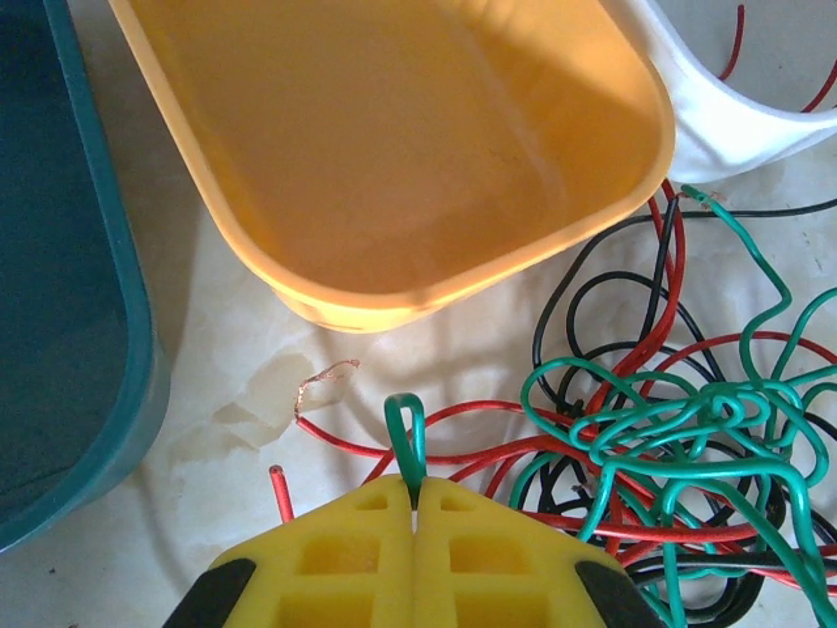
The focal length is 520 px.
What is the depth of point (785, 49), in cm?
29.6
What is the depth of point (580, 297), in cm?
21.9
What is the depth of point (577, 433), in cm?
17.4
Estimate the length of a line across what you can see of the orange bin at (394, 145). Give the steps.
Actual size ≈ 15.3 cm
Edge pixels: (187, 166), (670, 166)
Size in the image = 670 - 187 = 483 px
